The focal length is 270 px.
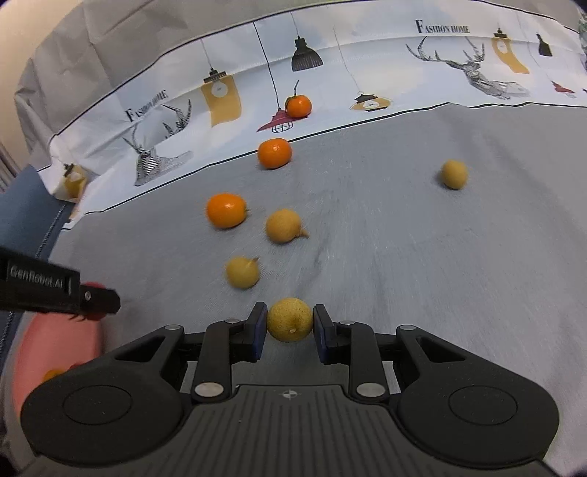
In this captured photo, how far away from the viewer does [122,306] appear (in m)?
0.25

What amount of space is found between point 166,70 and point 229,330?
19.55 inches

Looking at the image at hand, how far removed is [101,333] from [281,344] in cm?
19.6

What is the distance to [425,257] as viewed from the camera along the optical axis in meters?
0.19

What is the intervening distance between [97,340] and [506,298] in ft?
1.14

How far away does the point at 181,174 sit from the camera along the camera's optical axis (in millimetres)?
385

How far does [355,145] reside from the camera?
29.9 centimetres

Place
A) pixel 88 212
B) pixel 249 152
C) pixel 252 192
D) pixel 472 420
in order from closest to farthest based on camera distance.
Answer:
pixel 472 420, pixel 252 192, pixel 249 152, pixel 88 212

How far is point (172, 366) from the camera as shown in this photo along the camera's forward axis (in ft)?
0.24

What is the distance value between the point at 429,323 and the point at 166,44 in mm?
553

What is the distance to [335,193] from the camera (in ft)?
0.84

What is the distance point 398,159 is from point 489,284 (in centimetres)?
16.0

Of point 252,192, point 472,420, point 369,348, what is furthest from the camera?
point 252,192

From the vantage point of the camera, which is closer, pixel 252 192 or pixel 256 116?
pixel 252 192

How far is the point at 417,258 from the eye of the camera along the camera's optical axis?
0.19 metres

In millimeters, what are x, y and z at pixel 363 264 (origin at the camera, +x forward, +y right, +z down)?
(200, 54, 13)

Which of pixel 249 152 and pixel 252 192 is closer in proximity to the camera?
pixel 252 192

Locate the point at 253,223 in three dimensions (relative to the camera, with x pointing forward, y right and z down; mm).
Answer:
(267, -37, -22)

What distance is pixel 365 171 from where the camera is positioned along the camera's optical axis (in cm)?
26.5

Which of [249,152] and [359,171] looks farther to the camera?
[249,152]

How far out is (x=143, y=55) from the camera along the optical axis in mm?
363

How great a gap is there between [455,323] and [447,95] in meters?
0.36

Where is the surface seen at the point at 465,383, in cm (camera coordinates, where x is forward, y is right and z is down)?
(5.2, 4.3, 3.4)
